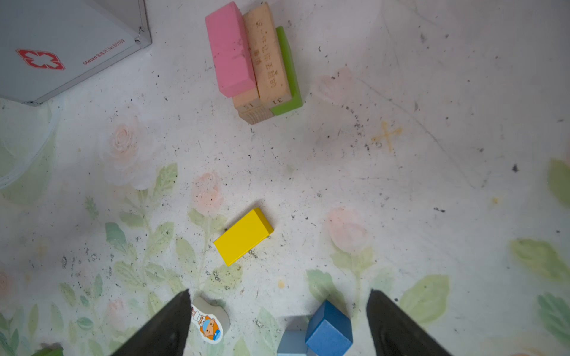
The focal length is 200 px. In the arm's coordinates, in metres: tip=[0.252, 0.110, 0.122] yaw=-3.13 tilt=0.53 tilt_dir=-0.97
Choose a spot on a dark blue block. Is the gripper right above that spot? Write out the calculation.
Dark blue block: at (329, 329)
Going straight down, the gripper lands at: (311, 237)
Gap right in the image ≈ 0.019 m
Gap up in the image ≈ -0.065 m
Image right, in the arm's axes = (cos(yaw), sin(yaw)) = (cos(-3.13), sin(-3.13)) = (-1.000, -0.012)
Image up, in the arm's axes = (-sin(yaw), cos(yaw)) = (0.012, -1.000)
Move = gap right × image right + gap up × image up = 0.019 × (-1.000, -0.012) + (-0.065) × (0.012, -1.000) = (-0.020, 0.065) m
New position = tip + move = (0.252, 0.110) + (-0.020, 0.065) = (0.232, 0.175) m
Distance to move = √((-0.020)² + 0.065²) = 0.068 m
Lined up (within 0.02 m)? 0.068 ≥ 0.02, so no
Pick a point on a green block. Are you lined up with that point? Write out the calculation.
Green block: at (291, 103)
Going straight down, the gripper lands at: (311, 237)
Gap right in the image ≈ -0.018 m
Gap up in the image ≈ 0.123 m
Image right, in the arm's axes = (cos(yaw), sin(yaw)) = (cos(-3.13), sin(-3.13)) = (-1.000, -0.012)
Image up, in the arm's axes = (-sin(yaw), cos(yaw)) = (0.012, -1.000)
Move = gap right × image right + gap up × image up = -0.018 × (-1.000, -0.012) + 0.123 × (0.012, -1.000) = (0.019, -0.123) m
New position = tip + move = (0.252, 0.110) + (0.019, -0.123) = (0.271, -0.013) m
Distance to move = √(0.019² + (-0.123)²) = 0.124 m
Lined up (within 0.02 m)? 0.124 ≥ 0.02, so no
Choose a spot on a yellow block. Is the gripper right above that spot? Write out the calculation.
Yellow block: at (252, 229)
Going straight down, the gripper lands at: (311, 237)
Gap right in the image ≈ -0.059 m
Gap up in the image ≈ 0.008 m
Image right, in the arm's axes = (cos(yaw), sin(yaw)) = (cos(-3.13), sin(-3.13)) = (-1.000, -0.012)
Image up, in the arm's axes = (-sin(yaw), cos(yaw)) = (0.012, -1.000)
Move = gap right × image right + gap up × image up = -0.059 × (-1.000, -0.012) + 0.008 × (0.012, -1.000) = (0.059, -0.007) m
New position = tip + move = (0.252, 0.110) + (0.059, -0.007) = (0.311, 0.103) m
Distance to move = √(0.059² + (-0.007)²) = 0.059 m
Lined up (within 0.02 m)? 0.059 ≥ 0.02, so no
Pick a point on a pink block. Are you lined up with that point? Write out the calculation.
Pink block: at (224, 21)
Going straight down, the gripper lands at: (311, 237)
Gap right in the image ≈ -0.063 m
Gap up in the image ≈ 0.175 m
Image right, in the arm's axes = (cos(yaw), sin(yaw)) = (cos(-3.13), sin(-3.13)) = (-1.000, -0.012)
Image up, in the arm's axes = (-sin(yaw), cos(yaw)) = (0.012, -1.000)
Move = gap right × image right + gap up × image up = -0.063 × (-1.000, -0.012) + 0.175 × (0.012, -1.000) = (0.065, -0.174) m
New position = tip + move = (0.252, 0.110) + (0.065, -0.174) = (0.317, -0.064) m
Distance to move = √(0.065² + (-0.174)²) = 0.186 m
Lined up (within 0.02 m)? 0.186 ≥ 0.02, so no
